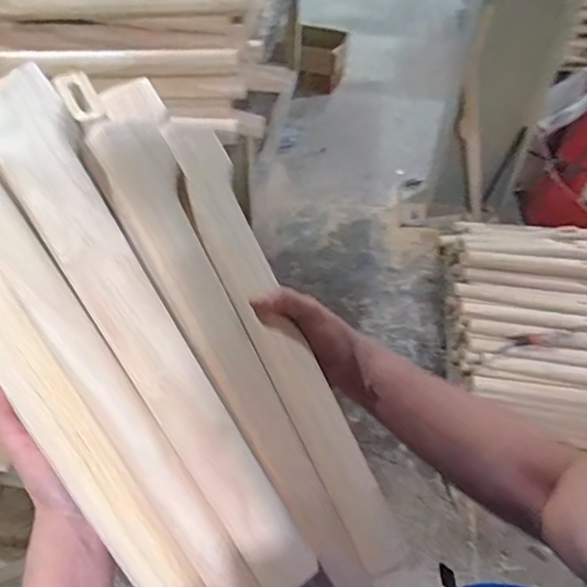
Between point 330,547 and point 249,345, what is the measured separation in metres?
0.159

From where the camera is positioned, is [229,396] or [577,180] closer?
[229,396]

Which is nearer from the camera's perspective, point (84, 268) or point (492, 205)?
point (84, 268)

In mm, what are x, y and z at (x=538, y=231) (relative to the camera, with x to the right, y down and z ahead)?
(821, -203, 1870)

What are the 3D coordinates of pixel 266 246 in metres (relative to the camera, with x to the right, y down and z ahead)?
(-0.107, -0.179, 2.128)

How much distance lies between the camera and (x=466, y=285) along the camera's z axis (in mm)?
1628

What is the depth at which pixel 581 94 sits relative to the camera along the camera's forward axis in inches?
76.49

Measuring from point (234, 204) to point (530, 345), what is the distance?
1180 mm

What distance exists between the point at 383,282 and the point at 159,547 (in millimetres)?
1827

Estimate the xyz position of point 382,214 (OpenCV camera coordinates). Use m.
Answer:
(0.362, -0.318, 2.263)

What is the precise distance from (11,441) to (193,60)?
24.81 inches

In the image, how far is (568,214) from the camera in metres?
2.101

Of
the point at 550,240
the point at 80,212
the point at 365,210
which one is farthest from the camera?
the point at 365,210

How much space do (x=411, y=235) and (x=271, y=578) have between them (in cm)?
203.1

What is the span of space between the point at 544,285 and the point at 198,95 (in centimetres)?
123.8

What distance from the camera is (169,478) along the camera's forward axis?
335 mm

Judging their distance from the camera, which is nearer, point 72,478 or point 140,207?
point 72,478

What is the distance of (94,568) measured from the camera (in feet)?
1.168

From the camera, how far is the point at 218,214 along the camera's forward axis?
0.478 m

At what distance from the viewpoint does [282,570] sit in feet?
0.984

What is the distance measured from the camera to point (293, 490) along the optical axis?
0.373 metres

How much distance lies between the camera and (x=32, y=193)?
0.387 m

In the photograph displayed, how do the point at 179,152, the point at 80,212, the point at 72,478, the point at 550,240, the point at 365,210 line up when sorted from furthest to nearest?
the point at 365,210, the point at 550,240, the point at 179,152, the point at 80,212, the point at 72,478
